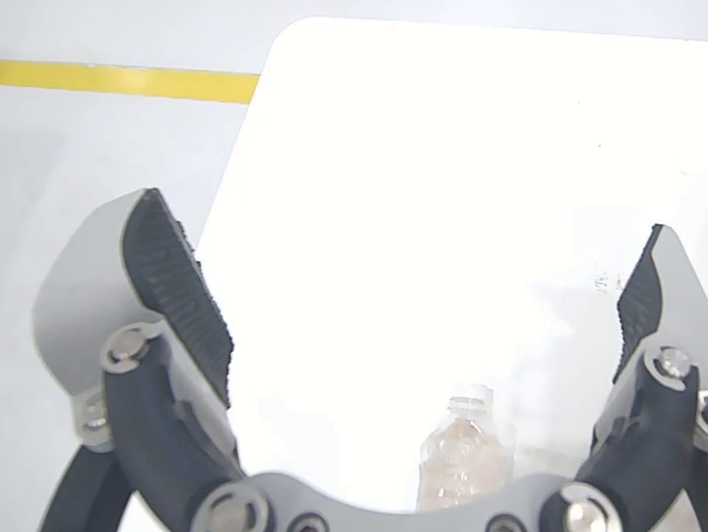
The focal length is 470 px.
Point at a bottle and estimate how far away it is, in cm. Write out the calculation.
Position in the image: (465, 462)
Edges: (422, 448), (506, 448)
Span in pixels = 506 - 422 = 84 px
Real span ~ 7.0 cm
Depth = focal length * real span / span in pixels = 470 * 7.0 / 84 = 39.2 cm
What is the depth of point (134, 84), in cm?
138.3
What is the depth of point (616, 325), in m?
0.406
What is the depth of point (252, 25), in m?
1.401
